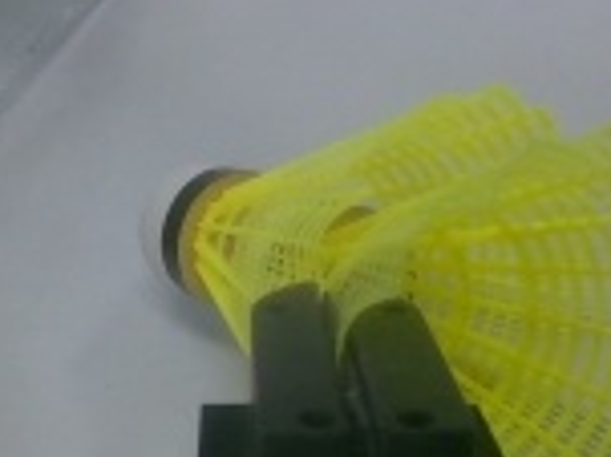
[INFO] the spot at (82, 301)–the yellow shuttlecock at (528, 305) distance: 10.1 centimeters
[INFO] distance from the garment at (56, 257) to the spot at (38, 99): garment not found
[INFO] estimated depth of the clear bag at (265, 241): clear bag not visible
